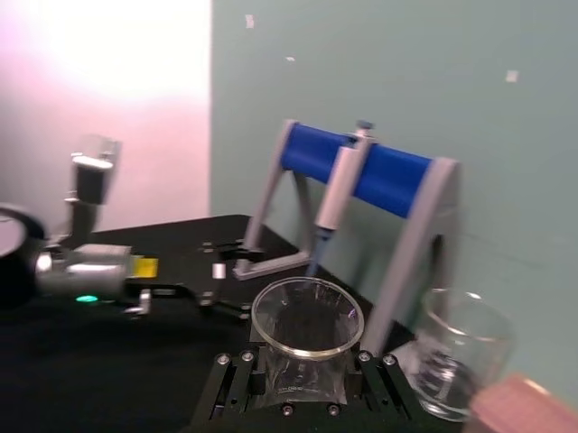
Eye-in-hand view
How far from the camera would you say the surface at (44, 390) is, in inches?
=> 15 inches, roughly.
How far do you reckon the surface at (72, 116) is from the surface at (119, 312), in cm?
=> My estimate is 62 centimetres.
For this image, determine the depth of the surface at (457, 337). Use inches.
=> Estimated at 14 inches.
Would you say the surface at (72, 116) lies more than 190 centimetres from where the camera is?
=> No.
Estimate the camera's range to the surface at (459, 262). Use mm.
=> Around 458 millimetres.
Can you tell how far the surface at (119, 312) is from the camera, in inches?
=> Maybe 20 inches.
